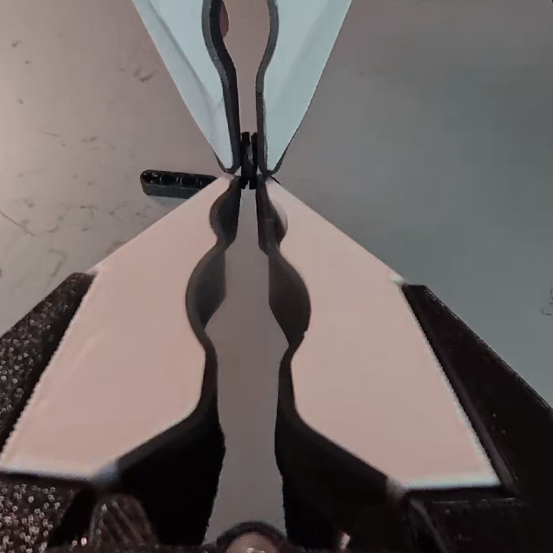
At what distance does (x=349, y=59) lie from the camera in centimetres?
23.8

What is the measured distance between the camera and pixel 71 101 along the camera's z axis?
215 millimetres

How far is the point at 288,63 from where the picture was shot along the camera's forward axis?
0.12 meters

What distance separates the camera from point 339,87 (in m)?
0.23

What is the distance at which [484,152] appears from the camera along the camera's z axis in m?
0.22

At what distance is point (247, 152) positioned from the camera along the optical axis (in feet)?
0.46

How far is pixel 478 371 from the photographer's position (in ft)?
0.27

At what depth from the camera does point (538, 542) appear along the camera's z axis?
6.2cm

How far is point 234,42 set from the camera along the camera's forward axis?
9.30 inches
